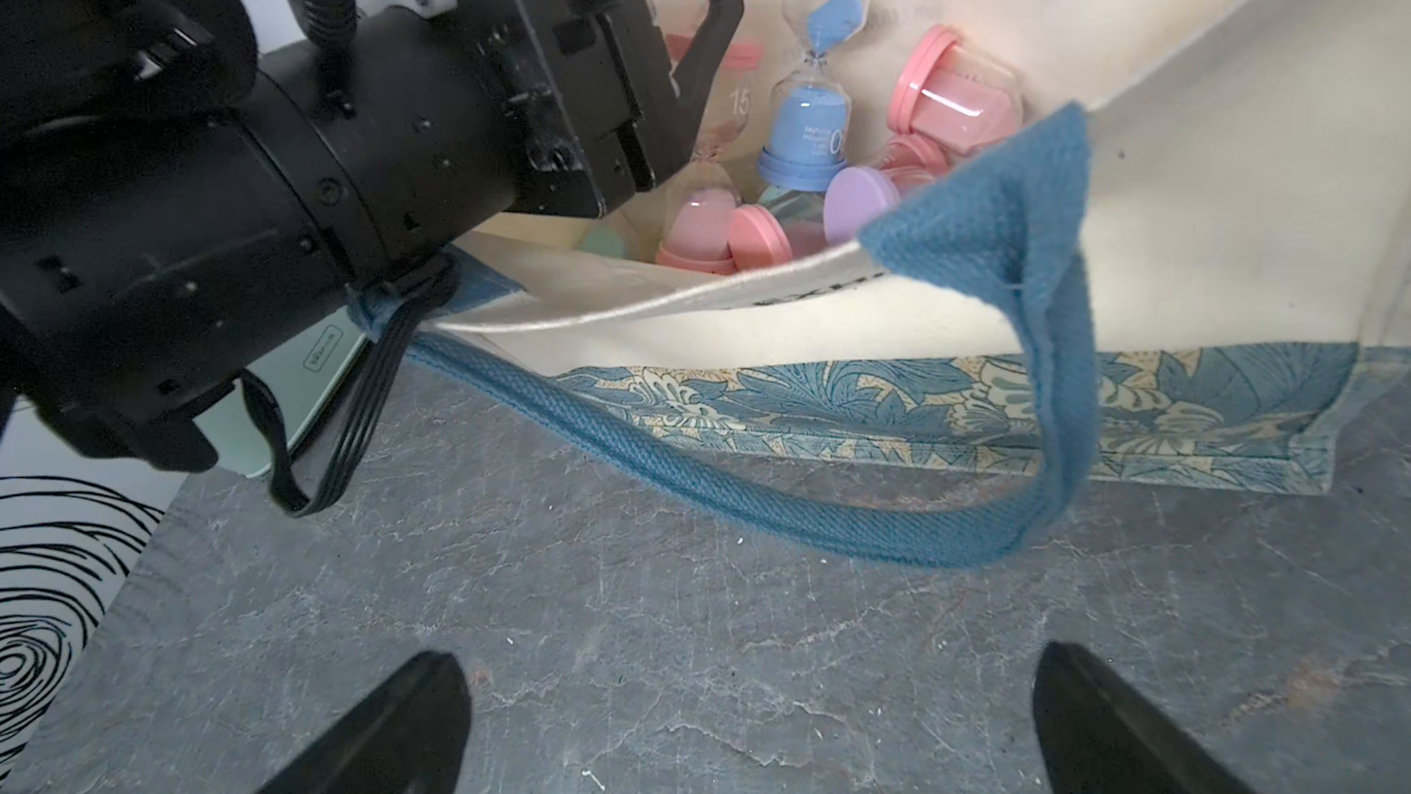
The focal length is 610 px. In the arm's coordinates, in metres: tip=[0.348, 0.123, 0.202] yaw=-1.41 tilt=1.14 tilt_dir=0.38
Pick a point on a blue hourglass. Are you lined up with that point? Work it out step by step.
Blue hourglass: pixel (814, 69)
Where the gripper would land if lowered vertically: (961, 754)
Offset right in the picture: about 0.002 m
Offset up in the picture: about 0.238 m
Picture right, in the arm's axes = (cos(yaw), sin(yaw)) = (cos(-1.41), sin(-1.41)) = (0.160, -0.987)
Picture up, in the arm's axes = (-sin(yaw), cos(yaw)) = (0.987, 0.160)
Move = offset right * picture right + offset up * picture up = 0.002 * (0.160, -0.987) + 0.238 * (0.987, 0.160) = (0.235, 0.036) m
Goal = tip + move = (0.348, 0.123) + (0.235, 0.036) = (0.583, 0.159) m
Length of the move = sqrt(0.235^2 + 0.036^2) = 0.238 m
Lined up (within 0.02 m)? 0.238 >= 0.02, so no
